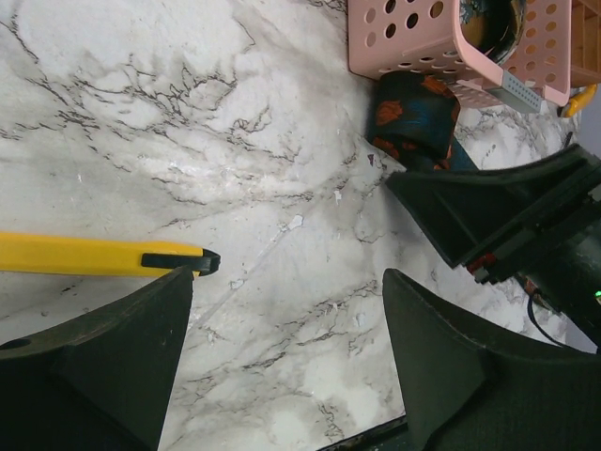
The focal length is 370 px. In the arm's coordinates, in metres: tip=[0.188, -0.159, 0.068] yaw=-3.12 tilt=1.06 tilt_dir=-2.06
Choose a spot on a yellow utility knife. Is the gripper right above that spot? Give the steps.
Yellow utility knife: at (25, 253)
Where the gripper would land: (224, 266)
Error right in the image ≈ -0.082 m
Error up in the image ≈ 0.011 m
Image right, in the arm's axes = (cos(yaw), sin(yaw)) = (cos(-3.12), sin(-3.12)) = (-1.000, -0.022)
Image up, in the arm's axes = (-sin(yaw), cos(yaw)) = (0.022, -1.000)
Move = error right · image right + error up · image up = -0.082 · (-1.000, -0.022) + 0.011 · (0.022, -1.000) = (0.082, -0.009) m
New position = tip + move = (0.188, -0.159) + (0.082, -0.009) = (0.270, -0.168) m
Length of the move = √(0.082² + (-0.009)²) = 0.082 m
Lined up (within 0.02 m)? 0.082 ≥ 0.02, so no
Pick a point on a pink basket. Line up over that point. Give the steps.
Pink basket: at (395, 35)
Where the gripper would land: (224, 266)
Error right in the image ≈ 0.099 m
Error up in the image ≈ 0.138 m
Image right, in the arm's axes = (cos(yaw), sin(yaw)) = (cos(-3.12), sin(-3.12)) = (-1.000, -0.022)
Image up, in the arm's axes = (-sin(yaw), cos(yaw)) = (0.022, -1.000)
Move = error right · image right + error up · image up = 0.099 · (-1.000, -0.022) + 0.138 · (0.022, -1.000) = (-0.096, -0.140) m
New position = tip + move = (0.188, -0.159) + (-0.096, -0.140) = (0.092, -0.299) m
Length of the move = √((-0.096)² + (-0.140)²) = 0.170 m
Lined up already (within 0.02 m)? 0.170 ≥ 0.02, so no
